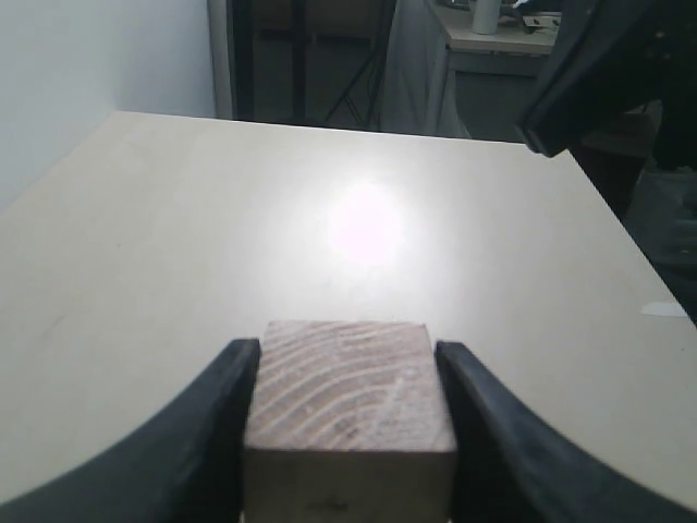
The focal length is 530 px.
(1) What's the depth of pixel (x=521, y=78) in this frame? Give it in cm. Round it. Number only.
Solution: 162
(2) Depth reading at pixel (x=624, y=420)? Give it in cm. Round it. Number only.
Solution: 40
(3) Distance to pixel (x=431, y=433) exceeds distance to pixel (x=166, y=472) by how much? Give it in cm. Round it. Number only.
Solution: 2
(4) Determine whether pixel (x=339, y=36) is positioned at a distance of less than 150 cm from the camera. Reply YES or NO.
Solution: NO.
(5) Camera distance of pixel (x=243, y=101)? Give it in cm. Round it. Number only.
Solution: 144
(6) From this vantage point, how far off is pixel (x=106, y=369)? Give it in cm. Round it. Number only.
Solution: 41
